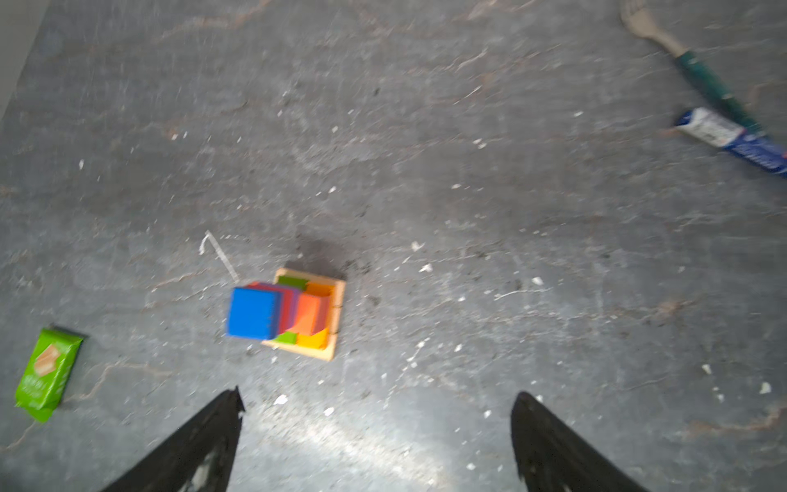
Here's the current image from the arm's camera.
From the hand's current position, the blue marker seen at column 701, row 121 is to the right.
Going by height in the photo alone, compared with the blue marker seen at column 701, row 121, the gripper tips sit lower.
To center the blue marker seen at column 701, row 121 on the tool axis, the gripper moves 32.0 centimetres right and 6.9 centimetres up.
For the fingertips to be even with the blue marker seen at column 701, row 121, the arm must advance 22.7 centimetres.
